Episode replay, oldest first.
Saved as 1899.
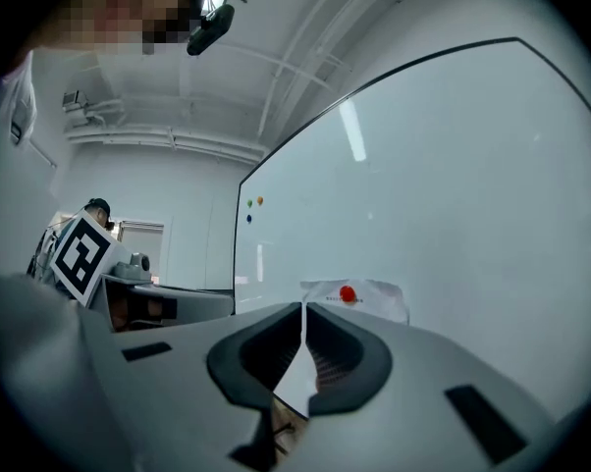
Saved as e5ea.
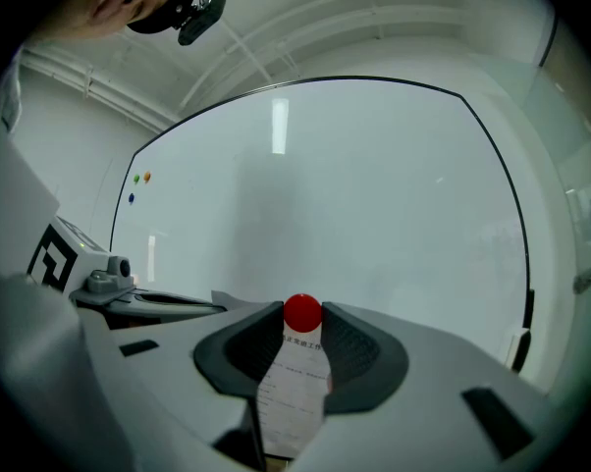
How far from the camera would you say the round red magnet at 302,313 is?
~4.4 inches.
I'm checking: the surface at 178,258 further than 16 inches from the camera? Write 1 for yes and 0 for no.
0
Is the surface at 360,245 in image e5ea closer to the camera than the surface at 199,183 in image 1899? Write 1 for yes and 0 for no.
1
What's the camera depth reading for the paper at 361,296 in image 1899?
~8.6 inches.
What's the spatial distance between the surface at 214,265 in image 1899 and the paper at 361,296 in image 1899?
~69.9 inches.
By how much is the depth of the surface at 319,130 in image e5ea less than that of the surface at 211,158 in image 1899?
62.4 inches.
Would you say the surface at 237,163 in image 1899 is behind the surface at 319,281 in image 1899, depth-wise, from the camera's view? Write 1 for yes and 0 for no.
1
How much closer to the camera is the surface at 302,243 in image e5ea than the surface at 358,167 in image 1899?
1.6 inches.
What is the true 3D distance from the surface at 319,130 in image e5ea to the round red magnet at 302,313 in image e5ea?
~10.3 inches.
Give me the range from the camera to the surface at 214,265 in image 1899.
~63.7 inches.
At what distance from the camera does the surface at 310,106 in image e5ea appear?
~8.8 inches.
